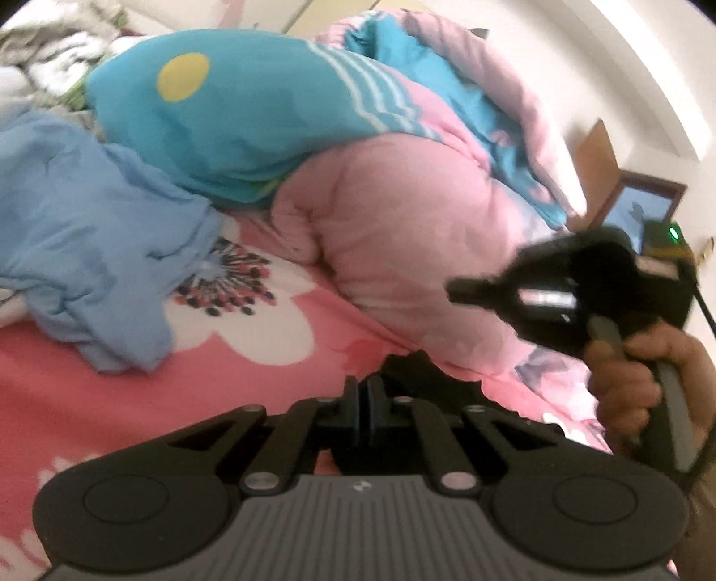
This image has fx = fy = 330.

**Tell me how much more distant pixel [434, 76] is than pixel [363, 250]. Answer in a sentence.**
Pixel [434, 76] is farther by 12.8 cm.

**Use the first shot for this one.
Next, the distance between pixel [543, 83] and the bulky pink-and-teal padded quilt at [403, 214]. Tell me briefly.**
About 247.4 cm.

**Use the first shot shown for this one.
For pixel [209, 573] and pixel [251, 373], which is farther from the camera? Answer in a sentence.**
My answer is pixel [251, 373].

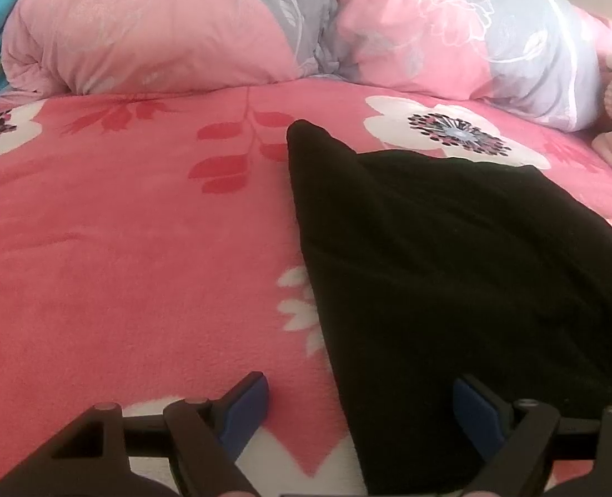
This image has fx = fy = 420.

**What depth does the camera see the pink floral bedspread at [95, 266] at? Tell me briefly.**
Maybe 21.3 cm.

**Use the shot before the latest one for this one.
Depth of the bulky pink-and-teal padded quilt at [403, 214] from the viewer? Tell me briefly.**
Looks like 31.2 cm.

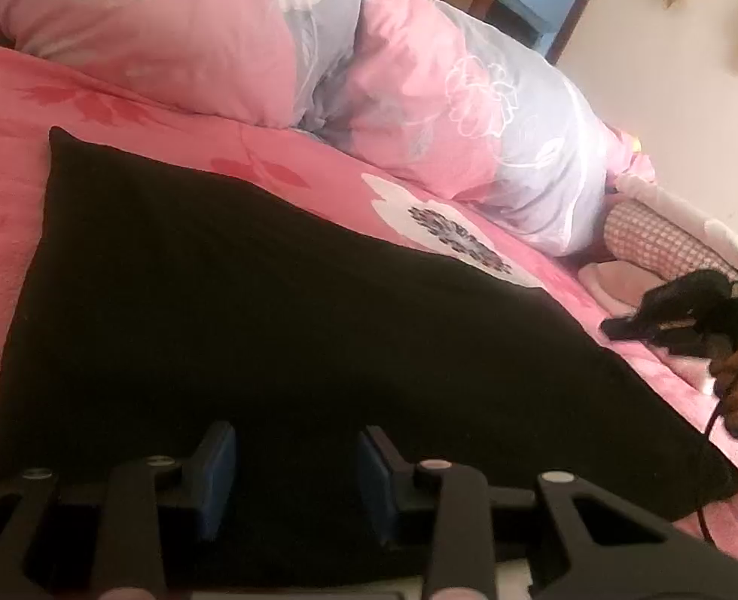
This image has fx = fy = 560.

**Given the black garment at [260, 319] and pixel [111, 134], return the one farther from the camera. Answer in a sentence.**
That would be pixel [111, 134].

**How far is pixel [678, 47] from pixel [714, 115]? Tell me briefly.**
Around 33.2 cm, point to point.

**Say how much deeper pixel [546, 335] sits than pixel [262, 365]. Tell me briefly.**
Roughly 23.5 cm.

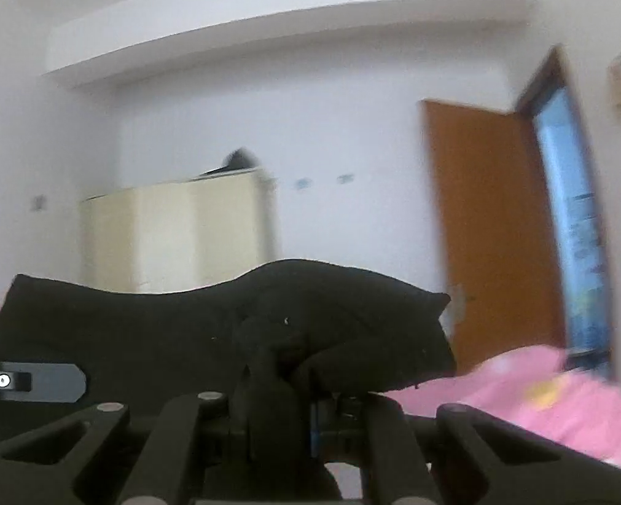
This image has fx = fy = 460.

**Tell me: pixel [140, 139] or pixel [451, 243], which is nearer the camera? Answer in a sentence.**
Pixel [451, 243] is in front.

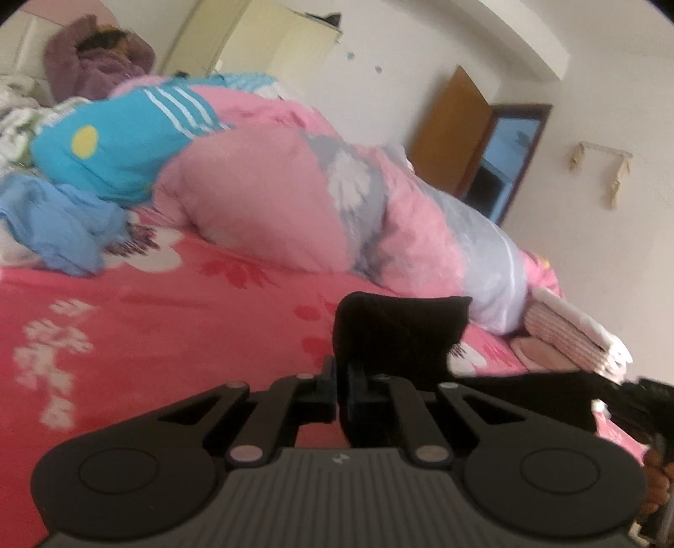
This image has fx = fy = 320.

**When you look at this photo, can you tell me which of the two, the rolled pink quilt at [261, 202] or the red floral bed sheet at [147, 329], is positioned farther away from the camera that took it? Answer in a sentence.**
That's the rolled pink quilt.

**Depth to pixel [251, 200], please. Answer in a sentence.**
It's about 50.1 cm away.

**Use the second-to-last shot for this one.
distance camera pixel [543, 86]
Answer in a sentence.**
It's roughly 218.4 cm from the lens.

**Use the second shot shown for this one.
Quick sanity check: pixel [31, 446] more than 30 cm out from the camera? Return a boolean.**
false

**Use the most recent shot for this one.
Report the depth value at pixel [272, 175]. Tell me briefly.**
About 51.9 cm from the camera.

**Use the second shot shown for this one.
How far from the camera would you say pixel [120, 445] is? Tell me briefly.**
About 7.7 cm from the camera.

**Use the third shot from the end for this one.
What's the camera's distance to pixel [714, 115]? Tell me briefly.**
162.0 cm from the camera.

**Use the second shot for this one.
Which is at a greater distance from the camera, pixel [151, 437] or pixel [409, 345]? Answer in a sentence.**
Pixel [409, 345] is further.

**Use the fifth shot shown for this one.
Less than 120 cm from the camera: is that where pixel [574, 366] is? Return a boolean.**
true

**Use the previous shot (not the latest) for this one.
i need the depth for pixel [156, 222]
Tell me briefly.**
Close to 276.3 cm.

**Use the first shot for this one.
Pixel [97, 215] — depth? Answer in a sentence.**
Its depth is about 15.0 cm.

